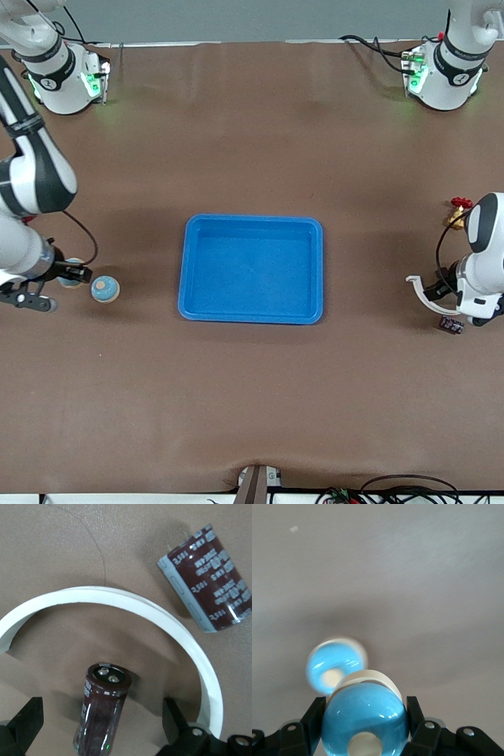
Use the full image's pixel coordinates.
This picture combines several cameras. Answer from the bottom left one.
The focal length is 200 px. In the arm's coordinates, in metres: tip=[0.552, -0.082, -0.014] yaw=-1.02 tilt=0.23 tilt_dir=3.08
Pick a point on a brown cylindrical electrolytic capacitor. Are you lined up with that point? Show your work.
Brown cylindrical electrolytic capacitor: at (102, 709)
Spot straight below the gripper: (102, 709)
Offset right in the picture ~ 0.007 m
Offset up in the picture ~ 0.025 m
Picture right, in the arm's axes = (cos(yaw), sin(yaw)) = (cos(-1.02), sin(-1.02)) = (0.523, -0.852)
Picture up, in the arm's axes = (-sin(yaw), cos(yaw)) = (0.852, 0.523)
Move = offset right * picture right + offset up * picture up = 0.007 * (0.523, -0.852) + 0.025 * (0.852, 0.523) = (0.025, 0.007) m
Target = tip + move = (0.552, -0.082) + (0.025, 0.007) = (0.577, -0.075) m
Distance to move = sqrt(0.025**2 + 0.007**2) = 0.026 m
Lined up (within 0.02 m)? 0.026 >= 0.02, so no
